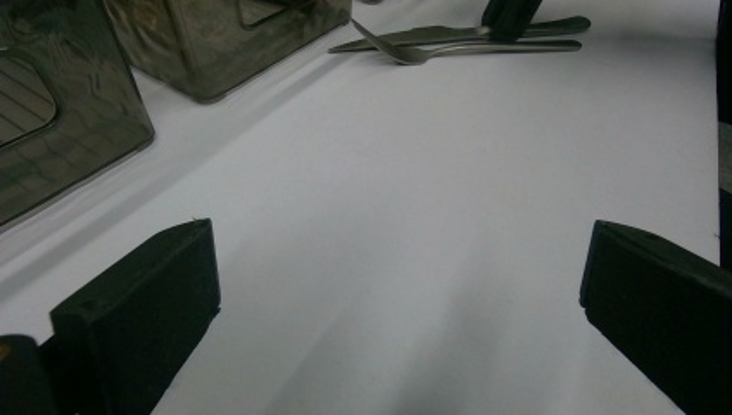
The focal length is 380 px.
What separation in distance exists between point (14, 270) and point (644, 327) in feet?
0.657

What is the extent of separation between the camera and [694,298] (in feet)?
0.196

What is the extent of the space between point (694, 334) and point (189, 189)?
18.1cm

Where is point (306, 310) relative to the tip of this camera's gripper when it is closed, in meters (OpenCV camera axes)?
(-0.032, 0.031, 0.028)

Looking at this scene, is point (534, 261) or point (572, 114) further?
point (572, 114)

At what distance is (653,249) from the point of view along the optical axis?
0.068 meters

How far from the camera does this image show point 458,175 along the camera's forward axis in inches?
7.69

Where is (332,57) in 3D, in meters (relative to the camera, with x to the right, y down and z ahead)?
(-0.023, -0.104, 0.260)

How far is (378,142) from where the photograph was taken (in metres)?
0.207

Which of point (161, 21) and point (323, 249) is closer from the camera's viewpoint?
point (323, 249)

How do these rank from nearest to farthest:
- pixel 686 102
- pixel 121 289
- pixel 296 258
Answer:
pixel 121 289 → pixel 296 258 → pixel 686 102

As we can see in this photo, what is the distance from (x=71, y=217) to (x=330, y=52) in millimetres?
184

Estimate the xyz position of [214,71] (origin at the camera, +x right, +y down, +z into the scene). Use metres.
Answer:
(-0.083, -0.075, 0.205)

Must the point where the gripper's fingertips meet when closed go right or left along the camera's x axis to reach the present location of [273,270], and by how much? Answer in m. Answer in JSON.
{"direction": "left", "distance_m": 0.047}

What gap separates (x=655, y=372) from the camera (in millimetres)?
67

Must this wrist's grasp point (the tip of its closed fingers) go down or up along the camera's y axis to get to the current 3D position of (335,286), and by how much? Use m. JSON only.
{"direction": "down", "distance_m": 0.024}

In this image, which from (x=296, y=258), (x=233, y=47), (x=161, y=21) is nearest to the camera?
(x=296, y=258)

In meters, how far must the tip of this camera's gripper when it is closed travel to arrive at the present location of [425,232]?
0.059

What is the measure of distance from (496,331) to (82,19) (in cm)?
19.8

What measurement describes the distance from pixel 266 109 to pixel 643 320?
20.0 centimetres

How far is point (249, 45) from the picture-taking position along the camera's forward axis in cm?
21.7

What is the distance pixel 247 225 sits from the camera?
16.5 cm

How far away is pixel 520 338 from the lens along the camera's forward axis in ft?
0.463

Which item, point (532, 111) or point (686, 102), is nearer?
point (532, 111)

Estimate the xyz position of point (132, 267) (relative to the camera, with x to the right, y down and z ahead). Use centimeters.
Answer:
(-4.3, 1.1, 6.8)

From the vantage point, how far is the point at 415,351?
13.5cm

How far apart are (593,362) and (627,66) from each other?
252 mm
